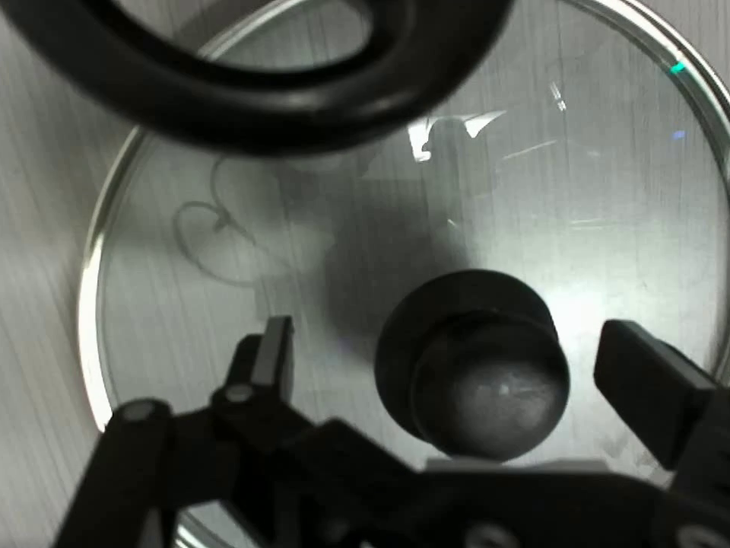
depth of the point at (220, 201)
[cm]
18.5 cm
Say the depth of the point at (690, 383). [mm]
129 mm
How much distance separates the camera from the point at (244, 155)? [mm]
79 mm
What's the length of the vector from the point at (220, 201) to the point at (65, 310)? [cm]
6.5 cm
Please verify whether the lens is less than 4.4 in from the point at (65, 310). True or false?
false
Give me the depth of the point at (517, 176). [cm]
19.9 cm
